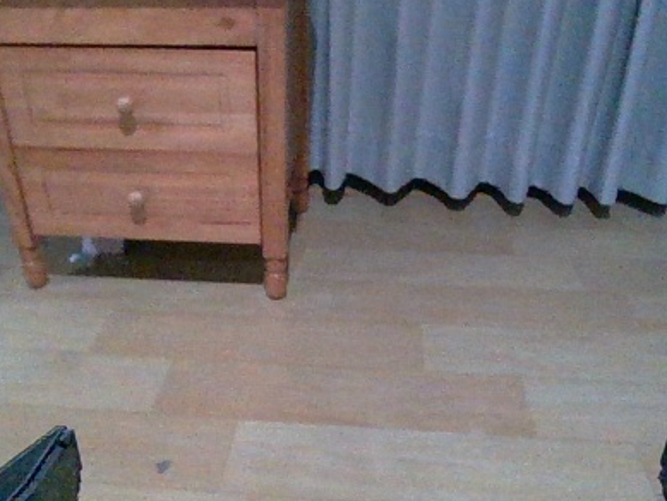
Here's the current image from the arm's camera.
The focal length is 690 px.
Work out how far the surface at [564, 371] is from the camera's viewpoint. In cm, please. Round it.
around 100 cm

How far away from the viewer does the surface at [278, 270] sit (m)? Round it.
around 1.06 m

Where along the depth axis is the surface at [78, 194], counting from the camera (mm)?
around 997 mm

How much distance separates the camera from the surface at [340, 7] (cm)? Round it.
around 116 cm

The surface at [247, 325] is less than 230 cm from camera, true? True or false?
true

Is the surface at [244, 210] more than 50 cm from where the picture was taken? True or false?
true

